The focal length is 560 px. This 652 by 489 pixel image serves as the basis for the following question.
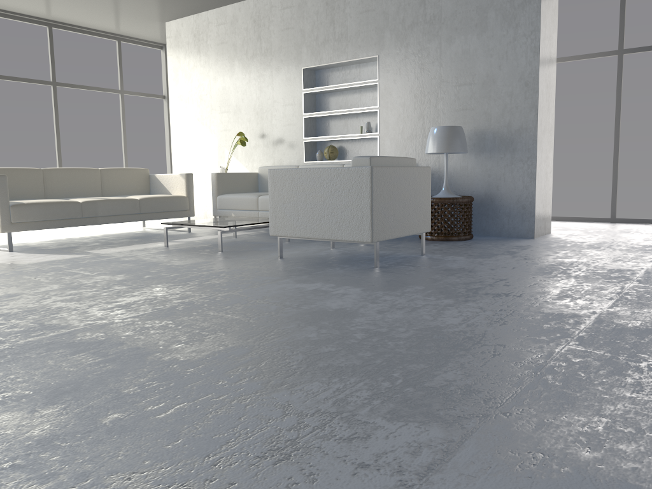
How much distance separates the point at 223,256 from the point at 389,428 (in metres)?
2.85

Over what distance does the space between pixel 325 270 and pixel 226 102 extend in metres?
4.02

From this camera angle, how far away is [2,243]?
495cm

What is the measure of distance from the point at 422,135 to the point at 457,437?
4289 millimetres

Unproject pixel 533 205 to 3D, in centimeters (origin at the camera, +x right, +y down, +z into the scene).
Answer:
(171, -32, 465)

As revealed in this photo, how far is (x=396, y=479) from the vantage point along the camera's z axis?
102 centimetres

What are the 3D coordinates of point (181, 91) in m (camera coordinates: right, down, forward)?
(-1.82, -1.93, 7.10)

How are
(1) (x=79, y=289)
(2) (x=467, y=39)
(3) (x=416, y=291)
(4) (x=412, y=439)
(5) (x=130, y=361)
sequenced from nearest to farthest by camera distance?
(4) (x=412, y=439)
(5) (x=130, y=361)
(3) (x=416, y=291)
(1) (x=79, y=289)
(2) (x=467, y=39)

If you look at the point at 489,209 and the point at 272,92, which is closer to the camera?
the point at 489,209

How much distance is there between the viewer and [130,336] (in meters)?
1.96

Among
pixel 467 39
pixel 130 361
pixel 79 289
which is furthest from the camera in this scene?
pixel 467 39

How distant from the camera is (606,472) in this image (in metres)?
1.03

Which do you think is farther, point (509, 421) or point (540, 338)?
point (540, 338)

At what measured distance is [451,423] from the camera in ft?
4.06

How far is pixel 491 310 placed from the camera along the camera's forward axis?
2.25 m

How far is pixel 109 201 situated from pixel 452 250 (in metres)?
2.99

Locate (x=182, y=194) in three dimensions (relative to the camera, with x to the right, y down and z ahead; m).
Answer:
(-1.45, -0.51, 5.71)

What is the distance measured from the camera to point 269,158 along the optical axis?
20.8ft

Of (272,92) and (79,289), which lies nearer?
(79,289)

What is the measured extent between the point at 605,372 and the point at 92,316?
1.84 metres

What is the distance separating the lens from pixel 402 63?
5.23 m

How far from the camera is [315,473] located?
104 cm

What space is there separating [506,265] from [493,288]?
2.33ft
